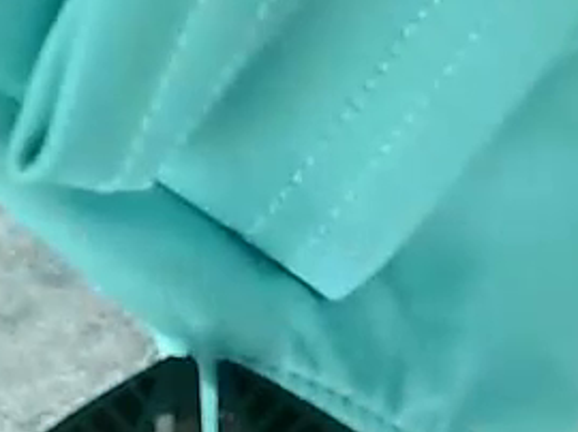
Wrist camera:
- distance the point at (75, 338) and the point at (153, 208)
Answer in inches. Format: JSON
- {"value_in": 1.5}
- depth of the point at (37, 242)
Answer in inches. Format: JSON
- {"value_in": 5.3}
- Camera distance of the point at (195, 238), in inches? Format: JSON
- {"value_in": 4.8}
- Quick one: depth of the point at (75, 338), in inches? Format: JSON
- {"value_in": 5.9}
